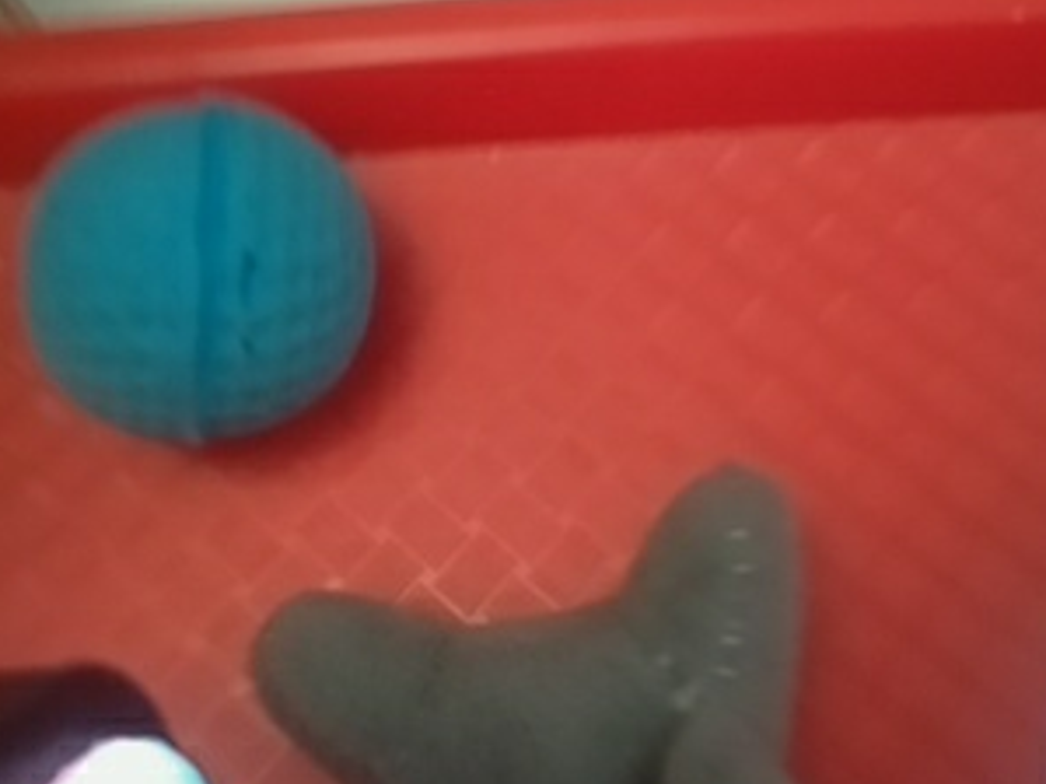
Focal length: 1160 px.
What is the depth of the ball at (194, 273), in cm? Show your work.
True span ≈ 4.5 cm
Endpoints: (26, 273), (376, 273)
Span in pixels = 376 - 26 = 350 px
Depth = focal length · true span / span in pixels = 1160 · 4.5 / 350 = 14.9 cm
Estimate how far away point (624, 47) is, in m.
0.170
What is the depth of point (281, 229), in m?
0.150
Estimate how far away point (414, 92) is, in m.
0.173
